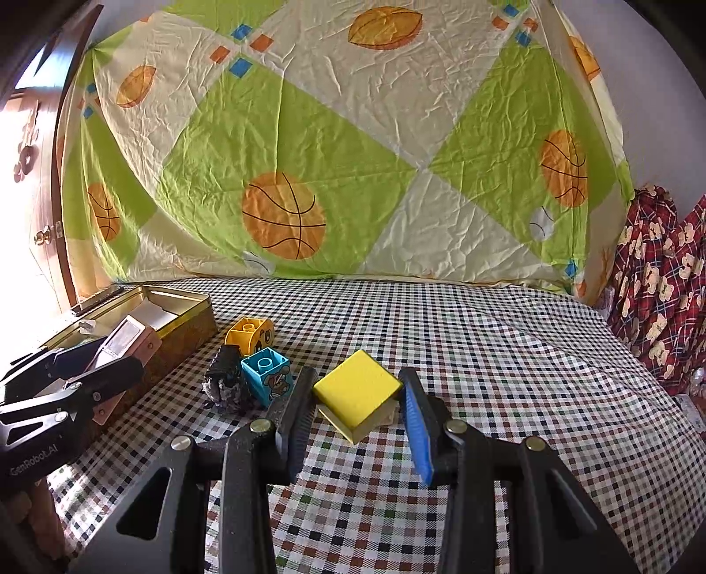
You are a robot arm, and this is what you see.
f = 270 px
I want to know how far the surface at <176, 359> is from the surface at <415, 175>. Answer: 44.1cm
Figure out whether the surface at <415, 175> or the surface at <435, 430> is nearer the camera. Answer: the surface at <435, 430>
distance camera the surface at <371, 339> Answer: 32.8cm
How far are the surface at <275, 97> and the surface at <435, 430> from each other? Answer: 51.3cm
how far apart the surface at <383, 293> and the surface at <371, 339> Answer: 15.0cm
